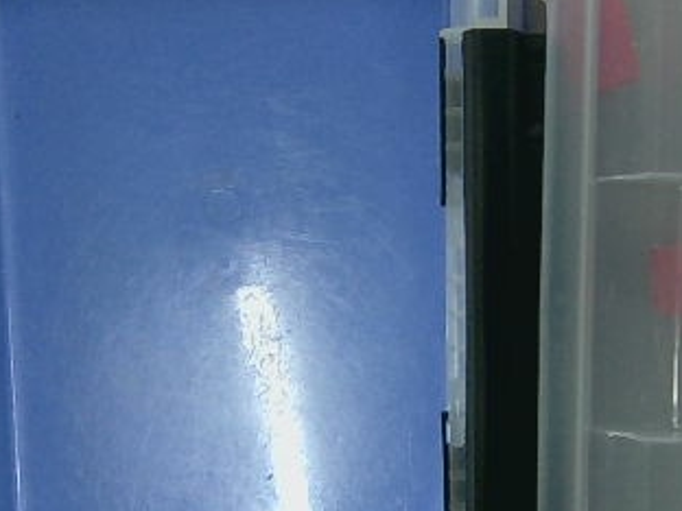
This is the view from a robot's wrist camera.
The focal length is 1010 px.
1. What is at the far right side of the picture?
It is a translucent plastic object with some red showing through it.
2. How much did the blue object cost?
The photo can't tell us what the blue object cost.
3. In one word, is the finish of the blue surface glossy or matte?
Glossy
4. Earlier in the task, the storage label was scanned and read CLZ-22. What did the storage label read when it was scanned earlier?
It read CLZ-22.
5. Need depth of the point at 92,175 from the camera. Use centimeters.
50.6 centimetres
